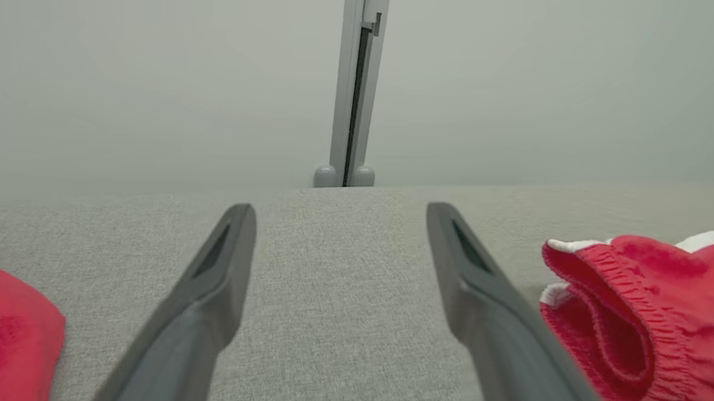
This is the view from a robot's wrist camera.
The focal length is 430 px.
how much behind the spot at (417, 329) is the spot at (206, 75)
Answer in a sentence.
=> The additional distance from the camera to the spot at (206, 75), beyond the spot at (417, 329), is 37.1cm.
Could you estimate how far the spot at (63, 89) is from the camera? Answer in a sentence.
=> The z-distance from the camera to the spot at (63, 89) is 59.3cm.
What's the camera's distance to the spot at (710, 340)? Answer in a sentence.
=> From where the picture was taken, the spot at (710, 340) is about 21.5cm away.
